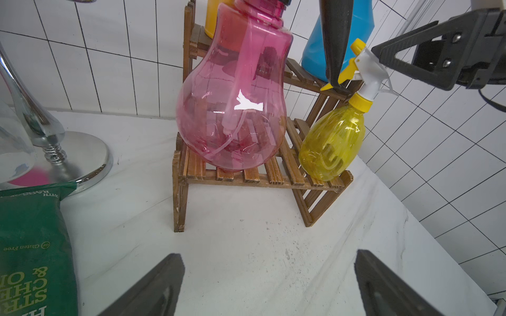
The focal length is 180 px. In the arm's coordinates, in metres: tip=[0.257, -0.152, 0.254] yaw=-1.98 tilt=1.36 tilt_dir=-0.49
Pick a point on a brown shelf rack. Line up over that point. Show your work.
Brown shelf rack: at (247, 177)
Where the gripper would land: below the image
Gap right in the image: about 0.011 m
Gap up in the image: about 0.140 m
Image right, in the arm's axes = (cos(yaw), sin(yaw)) = (cos(-1.98), sin(-1.98)) = (-0.398, -0.917)
Image up, in the arm's axes = (-sin(yaw), cos(yaw)) = (0.917, -0.398)
Move = gap right * image right + gap up * image up = 0.011 * (-0.398, -0.917) + 0.140 * (0.917, -0.398) = (0.124, -0.066) m
Target = tip + move = (0.257, -0.152) + (0.124, -0.066) = (0.381, -0.218) m
Distance to move = sqrt(0.124^2 + (-0.066)^2) = 0.140 m
Lined up before the move (within 0.02 m)? 0.140 >= 0.02, so no
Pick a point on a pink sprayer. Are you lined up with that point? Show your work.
Pink sprayer: at (233, 109)
Where the gripper would land: below the image
Gap right in the image: about -0.033 m
Gap up in the image: about 0.142 m
Image right, in the arm's axes = (cos(yaw), sin(yaw)) = (cos(-1.98), sin(-1.98)) = (-0.398, -0.917)
Image up, in the arm's axes = (-sin(yaw), cos(yaw)) = (0.917, -0.398)
Move = gap right * image right + gap up * image up = -0.033 * (-0.398, -0.917) + 0.142 * (0.917, -0.398) = (0.143, -0.026) m
Target = tip + move = (0.257, -0.152) + (0.143, -0.026) = (0.400, -0.178) m
Distance to move = sqrt(0.143^2 + (-0.026)^2) = 0.145 m
Lined up (within 0.02 m)? 0.145 >= 0.02, so no
